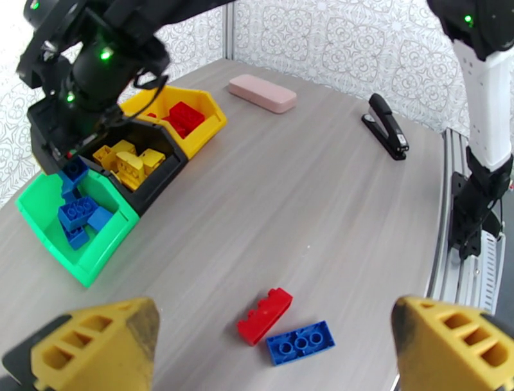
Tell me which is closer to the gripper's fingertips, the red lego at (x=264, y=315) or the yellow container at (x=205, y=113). the red lego
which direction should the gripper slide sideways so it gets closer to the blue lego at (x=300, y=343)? right
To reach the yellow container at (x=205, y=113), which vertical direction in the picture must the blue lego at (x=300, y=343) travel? up
